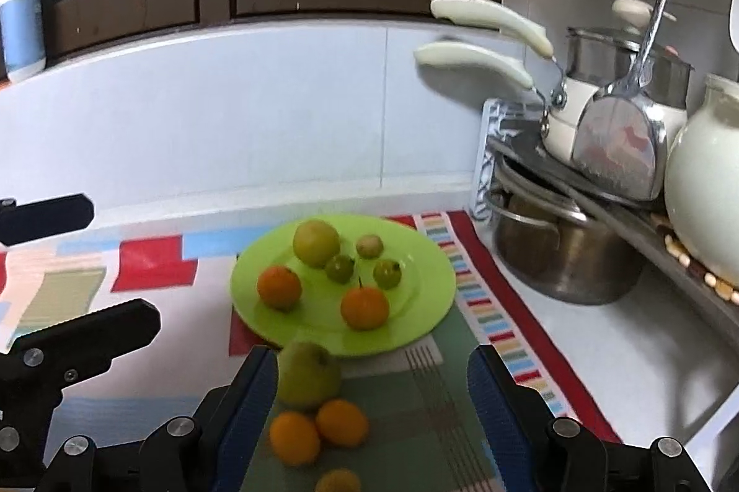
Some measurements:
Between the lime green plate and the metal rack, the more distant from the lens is the lime green plate.
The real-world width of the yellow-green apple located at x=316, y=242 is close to 0.05 metres.
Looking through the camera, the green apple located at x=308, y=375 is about 0.24 metres away.
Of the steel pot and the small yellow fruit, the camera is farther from the steel pot.
